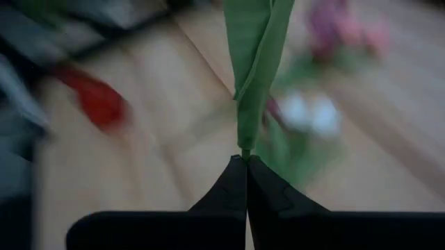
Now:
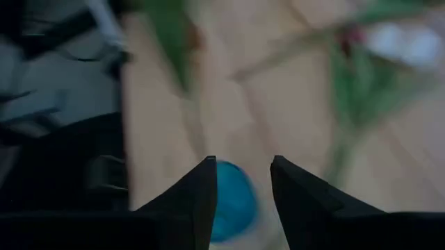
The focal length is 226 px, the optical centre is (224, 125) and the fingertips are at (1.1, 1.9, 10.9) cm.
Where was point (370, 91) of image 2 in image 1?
[287, 159]
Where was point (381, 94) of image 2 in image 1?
[298, 162]
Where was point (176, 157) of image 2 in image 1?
out of view
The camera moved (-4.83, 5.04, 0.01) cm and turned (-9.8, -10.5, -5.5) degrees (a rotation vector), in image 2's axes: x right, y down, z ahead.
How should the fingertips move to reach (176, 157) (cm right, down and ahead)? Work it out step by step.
Same point in image 1: out of view, so can't triangulate
Depth ≈ 31.3 cm
Right of the camera ≈ -6.8 cm
Down from the camera ≈ 4.5 cm
From the fingertips = (right, down, depth) − fingertips = (-6.8, 4.5, 31.3) − (1.1, 1.9, 10.9) = (-7.9, 2.6, 20.4) cm
Is that point where the fingertips would close? no
